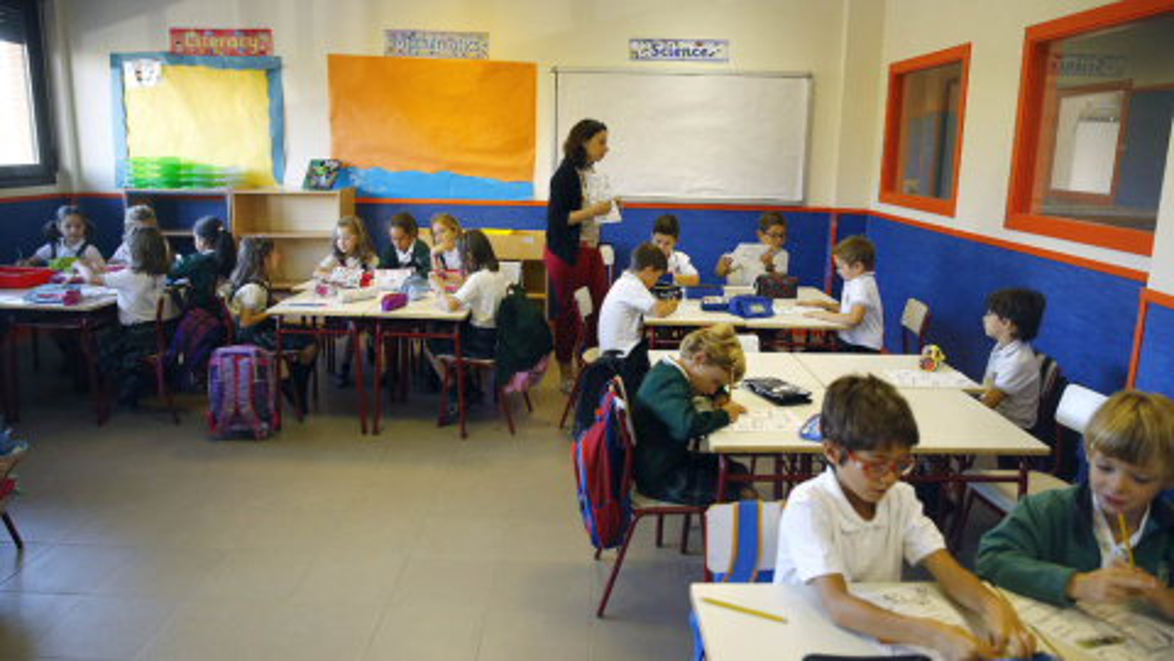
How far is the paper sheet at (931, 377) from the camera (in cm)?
347.7
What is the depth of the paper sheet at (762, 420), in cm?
286.5
